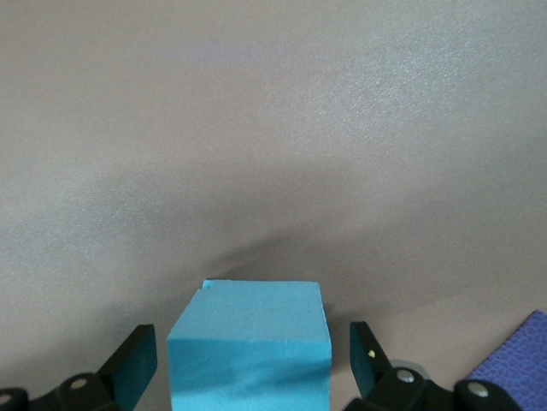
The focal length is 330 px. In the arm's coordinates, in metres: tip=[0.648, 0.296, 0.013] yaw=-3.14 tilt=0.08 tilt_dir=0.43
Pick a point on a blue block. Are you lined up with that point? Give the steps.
Blue block: pixel (249, 348)
Spot straight below the gripper: (253, 327)
Offset right in the picture ≈ 0.004 m
Offset up in the picture ≈ 0.014 m (as if seen from straight overhead; perspective puts the point's pixel below the landing spot)
Picture right, in the arm's axes = (cos(yaw), sin(yaw)) = (cos(-3.14), sin(-3.14)) = (-1.000, -0.002)
Picture up, in the arm's axes = (-sin(yaw), cos(yaw)) = (0.002, -1.000)
Move = offset right × picture right + offset up × picture up = 0.004 × (-1.000, -0.002) + 0.014 × (0.002, -1.000) = (-0.004, -0.014) m
Target = tip + move = (0.648, 0.296) + (-0.004, -0.014) = (0.644, 0.282) m
Length of the move = √((-0.004)² + (-0.014)²) = 0.015 m
Lined up (within 0.02 m)? 0.015 < 0.02, so yes
